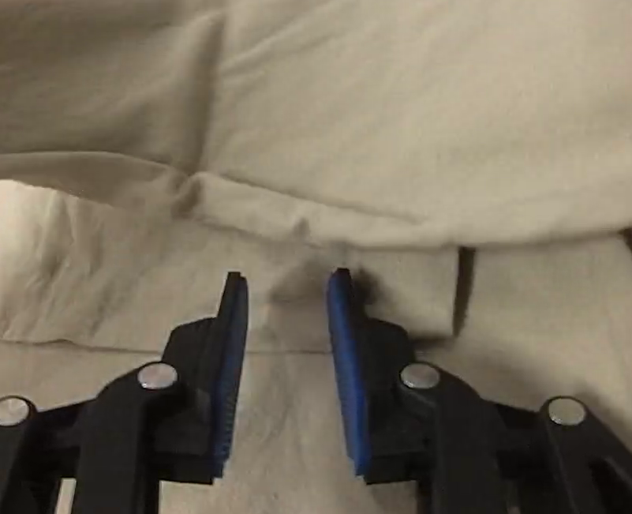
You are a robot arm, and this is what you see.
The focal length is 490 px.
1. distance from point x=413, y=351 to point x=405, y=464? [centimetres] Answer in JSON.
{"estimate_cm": 2.6}
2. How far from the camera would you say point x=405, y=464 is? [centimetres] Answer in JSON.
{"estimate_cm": 7.1}
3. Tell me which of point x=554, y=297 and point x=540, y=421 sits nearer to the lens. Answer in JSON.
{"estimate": "point x=540, y=421"}
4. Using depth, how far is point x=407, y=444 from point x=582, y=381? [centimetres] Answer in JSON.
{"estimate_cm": 4.2}
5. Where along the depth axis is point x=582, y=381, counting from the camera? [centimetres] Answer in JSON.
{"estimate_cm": 8.6}
